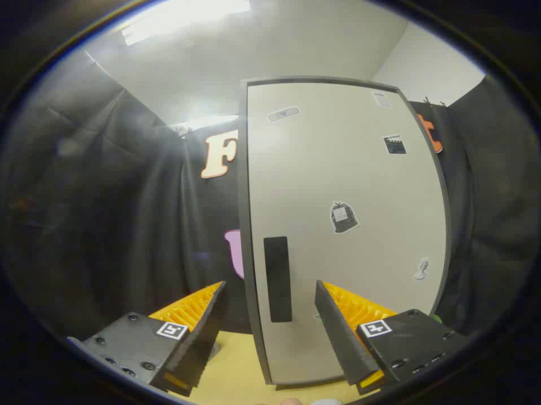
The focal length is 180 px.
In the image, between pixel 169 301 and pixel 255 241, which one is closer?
pixel 255 241

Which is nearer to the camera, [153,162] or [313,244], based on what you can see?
[313,244]

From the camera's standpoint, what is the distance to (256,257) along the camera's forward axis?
23.2cm

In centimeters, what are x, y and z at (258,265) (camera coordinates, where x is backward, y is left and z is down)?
(-23.0, 1.6, 9.6)

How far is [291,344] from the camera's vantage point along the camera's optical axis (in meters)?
0.20

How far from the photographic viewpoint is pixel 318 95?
27.7 centimetres

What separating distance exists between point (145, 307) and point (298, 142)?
0.80m

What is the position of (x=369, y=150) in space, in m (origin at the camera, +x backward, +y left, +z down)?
(-0.246, -0.152, -0.094)

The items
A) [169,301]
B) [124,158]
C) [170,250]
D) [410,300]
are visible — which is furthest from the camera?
[170,250]

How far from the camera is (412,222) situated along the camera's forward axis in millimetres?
219

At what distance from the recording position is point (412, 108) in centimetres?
25.1

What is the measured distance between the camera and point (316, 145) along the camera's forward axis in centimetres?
25.4

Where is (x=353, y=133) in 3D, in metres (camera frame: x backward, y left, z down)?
(-0.254, -0.130, -0.127)

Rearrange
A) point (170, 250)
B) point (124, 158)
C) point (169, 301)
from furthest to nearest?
point (170, 250) → point (169, 301) → point (124, 158)

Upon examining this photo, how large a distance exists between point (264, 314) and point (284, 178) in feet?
0.73

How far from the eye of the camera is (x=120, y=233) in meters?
0.48

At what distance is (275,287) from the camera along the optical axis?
0.22 meters

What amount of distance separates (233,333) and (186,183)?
2.940 feet

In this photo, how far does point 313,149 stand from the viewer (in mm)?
253

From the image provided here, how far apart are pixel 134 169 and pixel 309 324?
0.79m

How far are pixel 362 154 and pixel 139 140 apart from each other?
2.639 feet

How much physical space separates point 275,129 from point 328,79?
0.19m

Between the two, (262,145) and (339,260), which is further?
(262,145)
